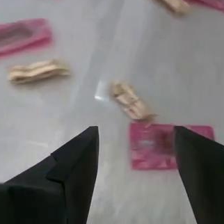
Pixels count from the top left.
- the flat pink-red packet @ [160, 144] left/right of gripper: right
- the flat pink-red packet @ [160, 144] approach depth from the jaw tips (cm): 14.0
